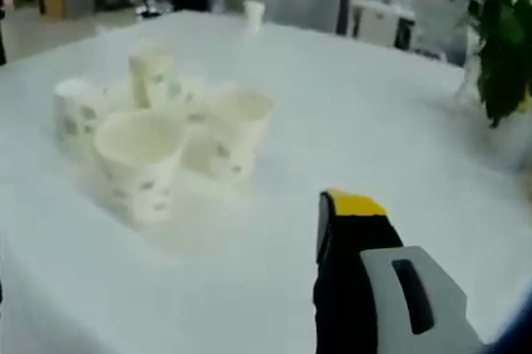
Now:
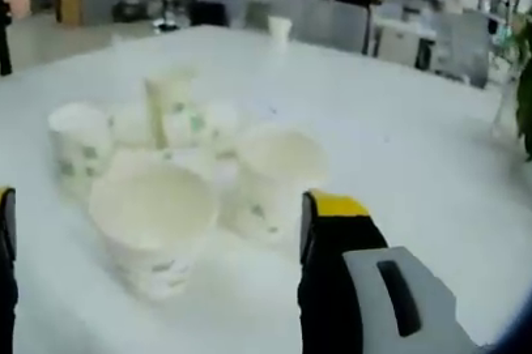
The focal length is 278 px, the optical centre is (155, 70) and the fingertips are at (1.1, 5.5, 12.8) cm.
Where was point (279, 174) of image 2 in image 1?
[236, 121]
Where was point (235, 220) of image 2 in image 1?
[207, 164]
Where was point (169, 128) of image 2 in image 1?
[151, 94]
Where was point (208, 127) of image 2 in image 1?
[183, 92]
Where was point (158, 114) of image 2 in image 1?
[142, 83]
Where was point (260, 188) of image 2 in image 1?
[222, 133]
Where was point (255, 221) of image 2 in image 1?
[222, 162]
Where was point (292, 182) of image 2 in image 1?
[246, 126]
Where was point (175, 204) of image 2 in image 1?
[155, 138]
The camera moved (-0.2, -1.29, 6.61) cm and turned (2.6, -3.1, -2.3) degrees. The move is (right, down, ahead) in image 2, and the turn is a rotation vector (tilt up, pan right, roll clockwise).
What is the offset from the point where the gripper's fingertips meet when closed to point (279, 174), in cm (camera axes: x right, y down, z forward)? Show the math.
Same point in image 1: (236, 121)
Lens distortion: too large to triangulate
Depth ~ 16.8 cm
Right of the camera ~ 8.5 cm
Down from the camera ~ 7.1 cm
Offset = (right, down, depth) - fingertips = (8.5, 7.1, 16.8) - (1.1, 5.5, 12.8) = (7.4, 1.6, 4.0) cm
Between the fingers? no
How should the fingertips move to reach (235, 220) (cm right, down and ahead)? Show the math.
Same point in image 1: (207, 164)
Lens distortion: too large to triangulate
Depth ~ 20.6 cm
Right of the camera ~ 6.9 cm
Down from the camera ~ 12.8 cm
Offset = (right, down, depth) - fingertips = (6.9, 12.8, 20.6) - (1.1, 5.5, 12.8) = (5.8, 7.3, 7.8) cm
Between the fingers? no
